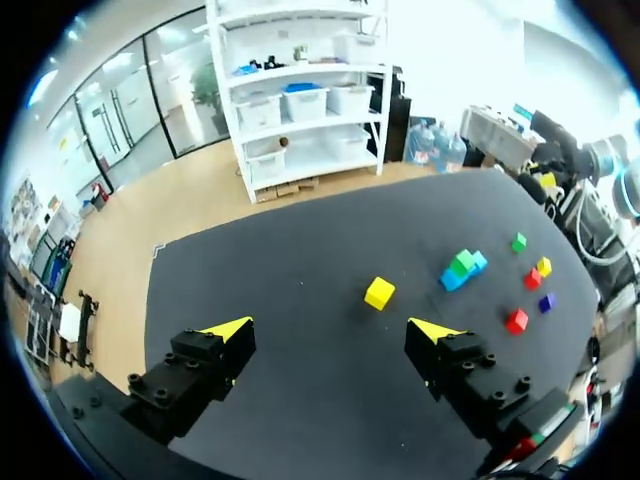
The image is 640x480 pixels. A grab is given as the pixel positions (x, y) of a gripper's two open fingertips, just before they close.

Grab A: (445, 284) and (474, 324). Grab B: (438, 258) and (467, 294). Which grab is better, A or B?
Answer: B

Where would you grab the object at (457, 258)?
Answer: [[453, 251], [476, 283]]

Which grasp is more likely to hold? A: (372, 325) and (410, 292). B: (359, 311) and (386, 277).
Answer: B

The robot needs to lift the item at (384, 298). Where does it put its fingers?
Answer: [[362, 287], [393, 305]]

